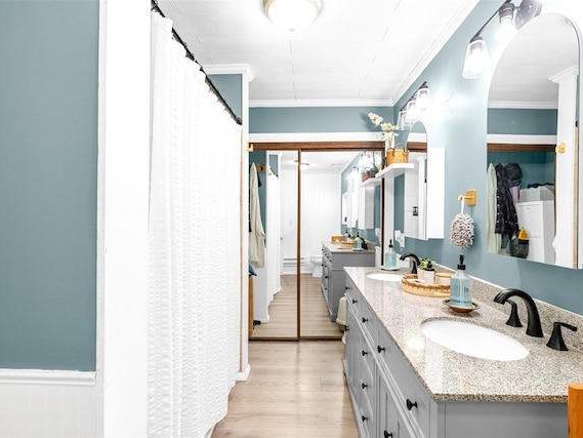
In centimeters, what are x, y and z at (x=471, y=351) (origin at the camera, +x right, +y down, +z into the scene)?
(73, 54, 123)

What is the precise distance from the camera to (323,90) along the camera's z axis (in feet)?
9.78

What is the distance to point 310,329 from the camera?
3384 mm

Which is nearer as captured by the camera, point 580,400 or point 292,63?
point 580,400

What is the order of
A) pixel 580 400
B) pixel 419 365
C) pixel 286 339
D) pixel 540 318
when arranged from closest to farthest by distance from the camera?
pixel 580 400 < pixel 419 365 < pixel 540 318 < pixel 286 339

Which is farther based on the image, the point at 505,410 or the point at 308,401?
the point at 308,401

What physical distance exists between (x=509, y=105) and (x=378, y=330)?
3.78ft

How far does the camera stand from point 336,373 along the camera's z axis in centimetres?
257

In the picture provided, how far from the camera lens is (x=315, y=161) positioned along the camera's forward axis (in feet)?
10.9

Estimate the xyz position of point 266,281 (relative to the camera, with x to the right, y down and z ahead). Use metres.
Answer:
(-0.27, 0.70, 3.48)

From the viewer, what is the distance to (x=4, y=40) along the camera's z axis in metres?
0.78

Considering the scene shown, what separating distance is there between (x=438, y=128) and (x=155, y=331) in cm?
209

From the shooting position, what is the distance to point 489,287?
59.7 inches

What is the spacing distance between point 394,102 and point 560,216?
245 cm

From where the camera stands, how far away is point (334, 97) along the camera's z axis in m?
3.15

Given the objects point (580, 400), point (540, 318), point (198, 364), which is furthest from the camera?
point (198, 364)

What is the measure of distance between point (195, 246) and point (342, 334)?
2.41 metres

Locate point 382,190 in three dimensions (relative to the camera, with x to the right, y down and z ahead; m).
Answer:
(1.00, -0.31, 3.34)

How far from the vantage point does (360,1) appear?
172 centimetres

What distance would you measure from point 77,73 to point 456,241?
179cm

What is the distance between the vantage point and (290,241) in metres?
3.42

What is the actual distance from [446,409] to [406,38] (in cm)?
220
